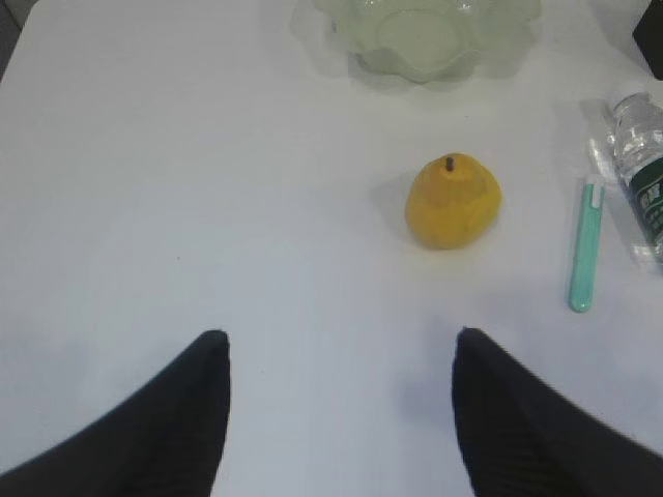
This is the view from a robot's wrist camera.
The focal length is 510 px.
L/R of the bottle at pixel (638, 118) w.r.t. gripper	right
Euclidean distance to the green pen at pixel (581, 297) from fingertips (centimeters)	32.7
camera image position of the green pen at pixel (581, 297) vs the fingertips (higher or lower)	higher
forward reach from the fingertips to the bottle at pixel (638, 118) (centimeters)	35.4
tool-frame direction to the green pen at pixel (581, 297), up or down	down
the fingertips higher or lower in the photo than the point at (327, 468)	higher
